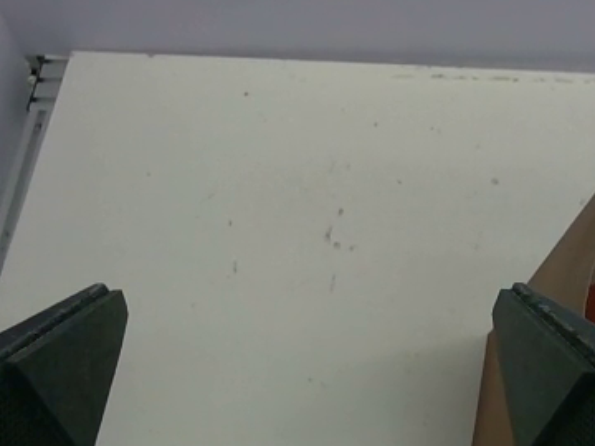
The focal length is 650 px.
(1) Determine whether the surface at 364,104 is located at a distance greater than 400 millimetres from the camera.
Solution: Yes
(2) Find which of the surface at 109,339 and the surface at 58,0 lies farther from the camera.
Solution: The surface at 58,0
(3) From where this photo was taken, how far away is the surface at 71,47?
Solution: About 746 millimetres
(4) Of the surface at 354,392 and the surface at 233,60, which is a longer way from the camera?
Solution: The surface at 233,60
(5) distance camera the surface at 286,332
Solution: About 569 millimetres
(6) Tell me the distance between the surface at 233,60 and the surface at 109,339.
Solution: About 630 millimetres
